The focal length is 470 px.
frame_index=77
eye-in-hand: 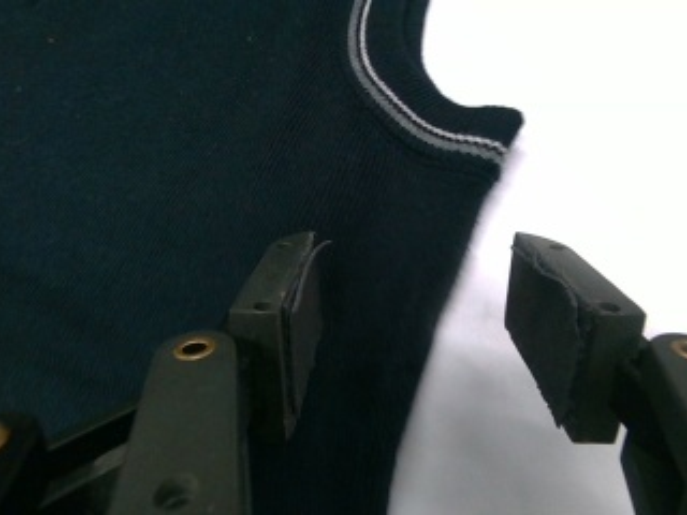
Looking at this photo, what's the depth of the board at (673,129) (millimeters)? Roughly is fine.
148 millimeters
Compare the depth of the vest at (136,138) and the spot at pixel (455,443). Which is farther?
The vest at (136,138)
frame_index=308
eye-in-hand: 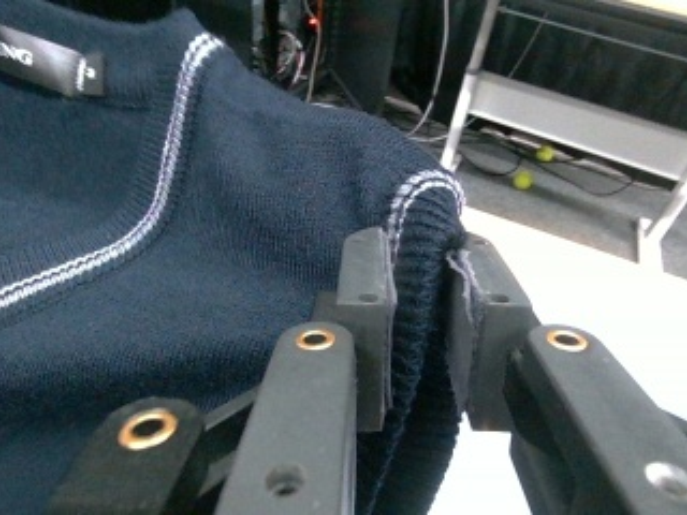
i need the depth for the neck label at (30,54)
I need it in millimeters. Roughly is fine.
214 millimeters
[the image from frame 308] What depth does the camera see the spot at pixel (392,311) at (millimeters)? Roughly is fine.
83 millimeters
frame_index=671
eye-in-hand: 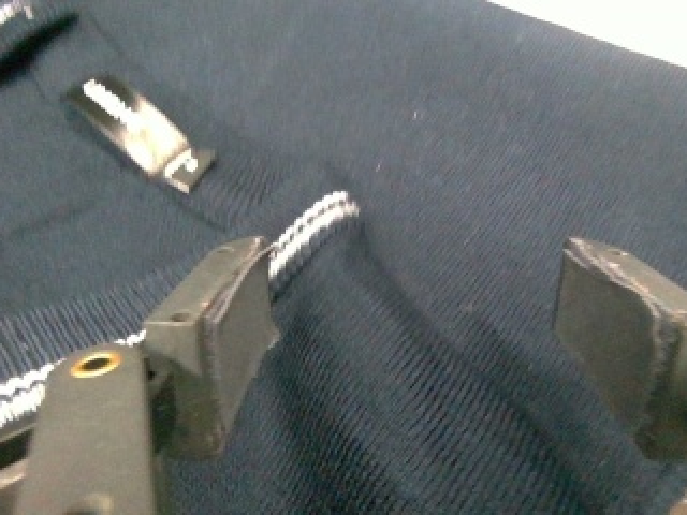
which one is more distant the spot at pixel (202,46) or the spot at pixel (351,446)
The spot at pixel (202,46)
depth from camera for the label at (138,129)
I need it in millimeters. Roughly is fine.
148 millimeters
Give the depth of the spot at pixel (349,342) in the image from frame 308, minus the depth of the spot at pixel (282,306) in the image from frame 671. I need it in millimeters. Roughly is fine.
-36 millimeters
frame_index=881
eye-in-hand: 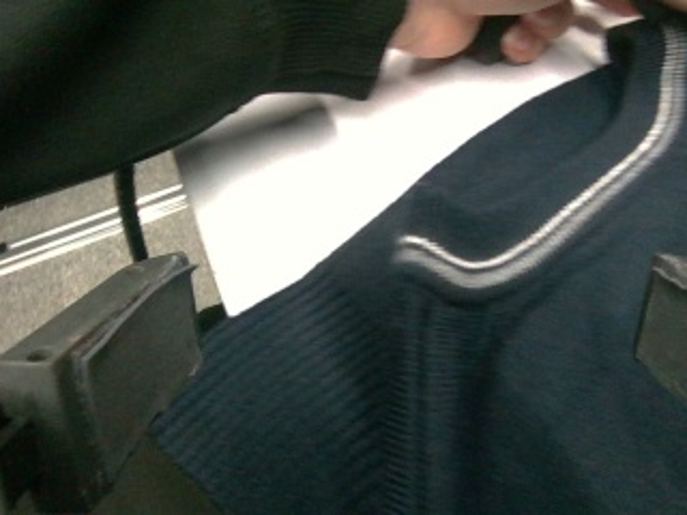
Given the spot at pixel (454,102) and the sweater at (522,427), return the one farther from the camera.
The spot at pixel (454,102)
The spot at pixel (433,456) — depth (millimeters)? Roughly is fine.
123 millimeters
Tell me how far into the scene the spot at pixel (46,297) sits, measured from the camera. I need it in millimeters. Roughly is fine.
1040 millimeters
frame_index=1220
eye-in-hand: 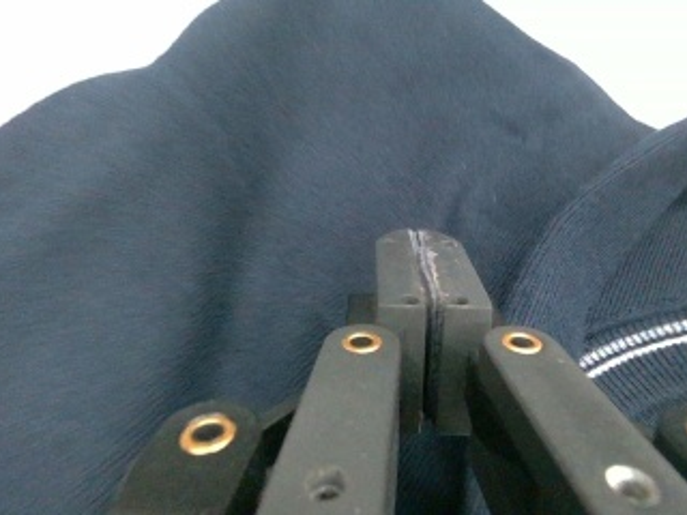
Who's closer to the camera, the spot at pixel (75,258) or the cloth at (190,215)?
The spot at pixel (75,258)
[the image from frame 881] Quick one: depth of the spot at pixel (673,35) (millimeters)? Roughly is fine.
196 millimeters
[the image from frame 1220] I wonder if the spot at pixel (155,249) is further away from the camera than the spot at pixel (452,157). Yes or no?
No
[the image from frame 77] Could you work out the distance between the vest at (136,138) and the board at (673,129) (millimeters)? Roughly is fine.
192 millimeters
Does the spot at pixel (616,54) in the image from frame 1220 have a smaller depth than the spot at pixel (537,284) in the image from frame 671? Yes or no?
No
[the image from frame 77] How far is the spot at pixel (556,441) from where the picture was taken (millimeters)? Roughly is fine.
114 millimeters
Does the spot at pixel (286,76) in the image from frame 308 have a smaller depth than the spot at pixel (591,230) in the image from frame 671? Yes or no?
No
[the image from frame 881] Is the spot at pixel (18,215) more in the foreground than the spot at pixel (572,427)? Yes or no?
No
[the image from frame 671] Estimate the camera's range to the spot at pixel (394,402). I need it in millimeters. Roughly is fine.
107 millimeters
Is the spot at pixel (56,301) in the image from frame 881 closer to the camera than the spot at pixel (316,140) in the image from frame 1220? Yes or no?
No
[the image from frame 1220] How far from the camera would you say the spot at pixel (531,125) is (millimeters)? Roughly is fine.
192 millimeters
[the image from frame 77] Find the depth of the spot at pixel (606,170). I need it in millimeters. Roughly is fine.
144 millimeters
